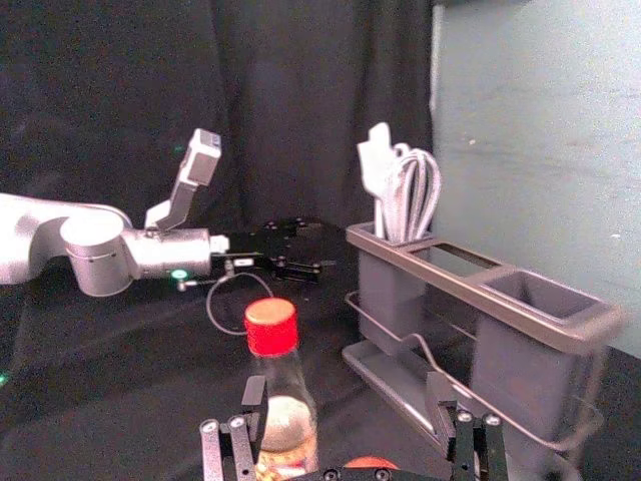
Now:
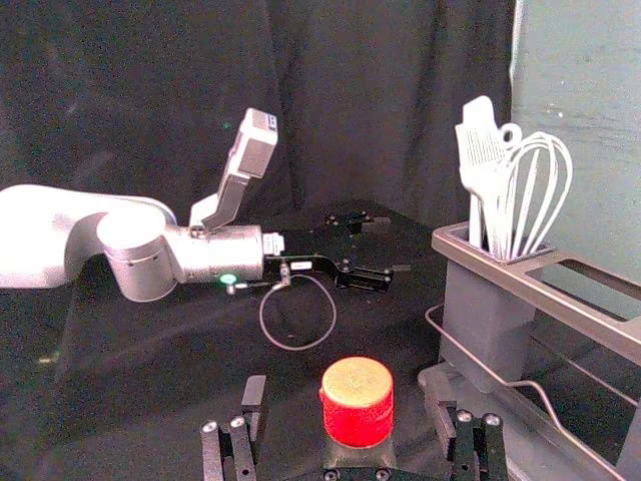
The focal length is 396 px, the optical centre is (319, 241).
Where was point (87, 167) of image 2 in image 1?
[39, 184]
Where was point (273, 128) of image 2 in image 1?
[217, 145]
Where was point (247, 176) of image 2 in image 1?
[196, 184]
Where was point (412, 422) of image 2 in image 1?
[336, 387]
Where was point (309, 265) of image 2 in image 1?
[251, 261]
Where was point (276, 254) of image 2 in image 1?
[222, 252]
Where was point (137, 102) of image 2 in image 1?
[92, 124]
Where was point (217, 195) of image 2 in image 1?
[170, 201]
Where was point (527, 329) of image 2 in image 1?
[420, 302]
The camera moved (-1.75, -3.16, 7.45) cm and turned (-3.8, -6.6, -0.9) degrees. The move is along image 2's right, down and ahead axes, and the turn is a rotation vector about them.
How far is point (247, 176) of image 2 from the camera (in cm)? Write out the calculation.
Same point in image 1: (196, 184)
Lens distortion: small
With the camera's turn undone = (196, 184) rotated by (3.8, 6.6, 0.9) degrees = (244, 157)
Disparity in y = 157 - 176 = -19 px
Pixels from centre = 157 - 241 = -84 px
Depth = (focal length * move down - pixels from centre * move ahead) / disparity = (396 * (-3.16) - (-84) * 7.45) / (-19) = (-1251.36 - (-625.8)) / (-19) = -625.56 / (-19) = 32.9 cm
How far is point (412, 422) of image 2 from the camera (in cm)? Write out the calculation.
Same point in image 1: (336, 387)
Lens distortion: small
With the camera's turn undone = (336, 387) rotated by (3.8, 6.6, 0.9) degrees = (379, 360)
Disparity in y = 360 - 422 = -62 px
Pixels from centre = 360 - 241 = 119 px
Depth = (focal length * move down - pixels from centre * move ahead) / disparity = (396 * (-3.16) - 119 * 7.45) / (-62) = (-1251.36 - 886.55) / (-62) = -2137.91 / (-62) = 34.5 cm
